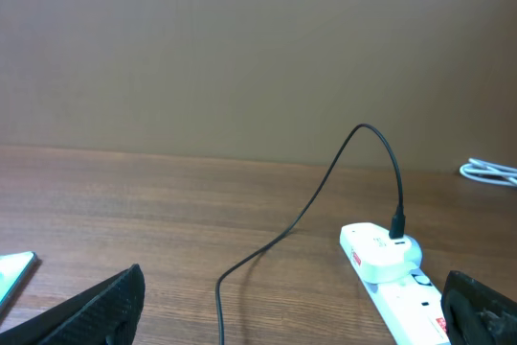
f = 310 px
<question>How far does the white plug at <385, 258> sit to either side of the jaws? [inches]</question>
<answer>3.6 right</answer>
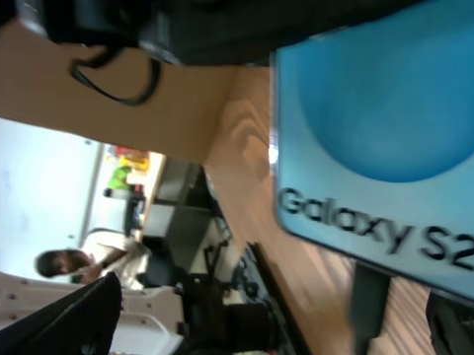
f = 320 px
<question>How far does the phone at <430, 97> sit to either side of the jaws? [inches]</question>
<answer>1.3 right</answer>
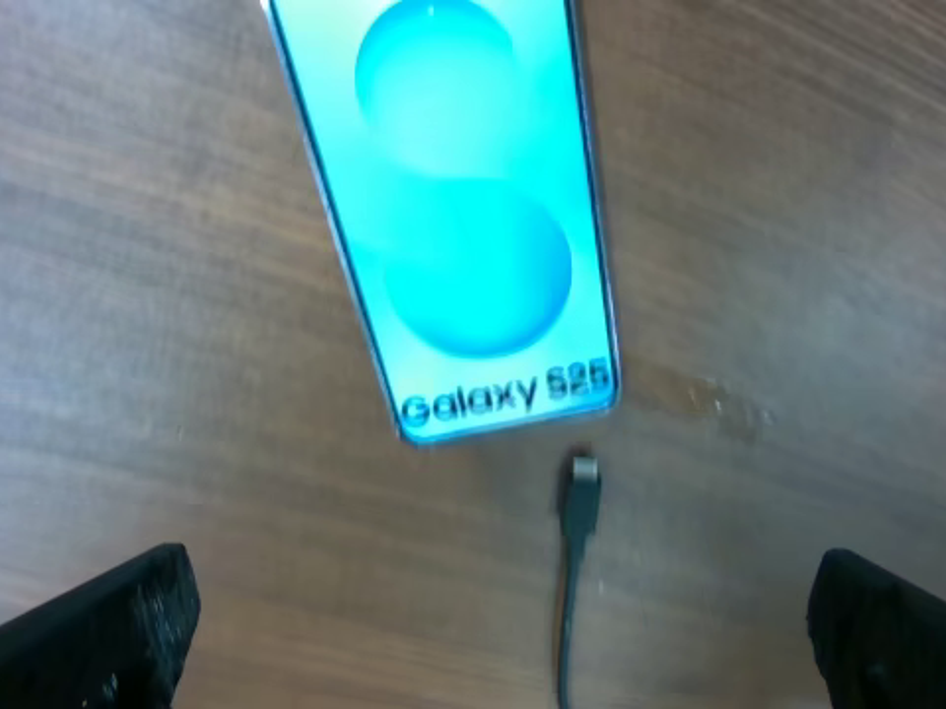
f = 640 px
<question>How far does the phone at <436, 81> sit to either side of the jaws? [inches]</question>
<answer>0.7 left</answer>
